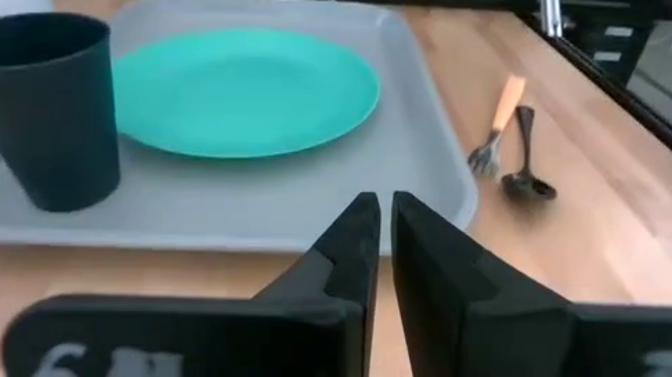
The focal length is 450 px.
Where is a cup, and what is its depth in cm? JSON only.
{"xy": [47, 80], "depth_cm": 22.7}
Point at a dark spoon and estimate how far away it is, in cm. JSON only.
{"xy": [526, 188], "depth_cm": 32.8}
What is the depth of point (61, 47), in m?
0.28
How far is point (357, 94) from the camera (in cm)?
42.6
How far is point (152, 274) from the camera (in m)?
0.25
